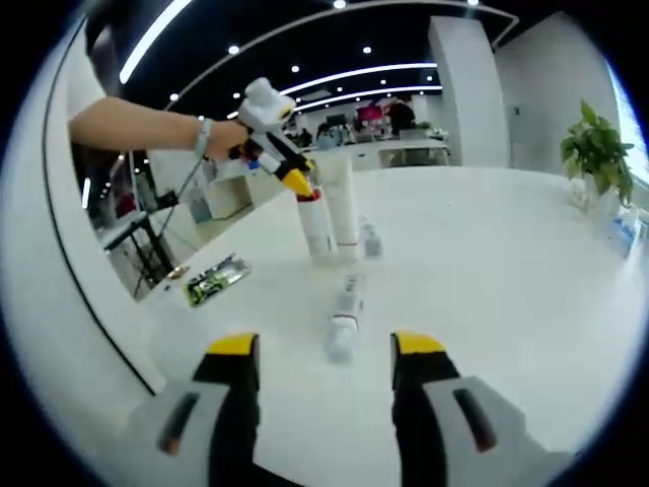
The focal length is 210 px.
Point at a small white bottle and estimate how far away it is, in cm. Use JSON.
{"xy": [346, 319], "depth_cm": 22.6}
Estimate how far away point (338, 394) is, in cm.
17.1
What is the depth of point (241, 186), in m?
3.700
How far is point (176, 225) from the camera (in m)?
1.679
